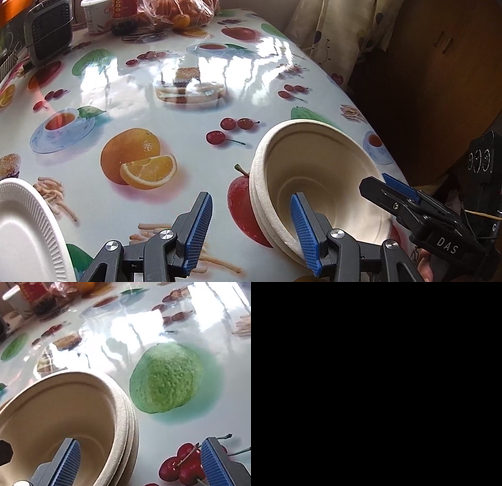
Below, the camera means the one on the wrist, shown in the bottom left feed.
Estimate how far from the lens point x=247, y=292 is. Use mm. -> 231 mm
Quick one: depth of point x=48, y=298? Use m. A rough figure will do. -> 0.50 m
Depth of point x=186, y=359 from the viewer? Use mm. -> 208 mm
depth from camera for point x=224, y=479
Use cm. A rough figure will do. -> 8 cm
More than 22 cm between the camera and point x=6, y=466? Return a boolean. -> false
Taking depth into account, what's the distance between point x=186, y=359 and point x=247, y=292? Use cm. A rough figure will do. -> 13 cm
